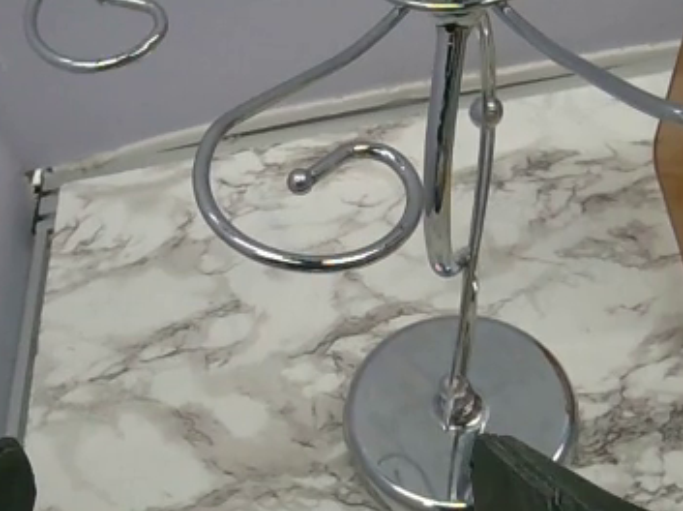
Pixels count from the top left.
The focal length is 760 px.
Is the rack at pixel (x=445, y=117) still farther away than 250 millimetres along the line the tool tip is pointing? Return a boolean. False
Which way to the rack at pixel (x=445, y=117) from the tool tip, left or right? Right
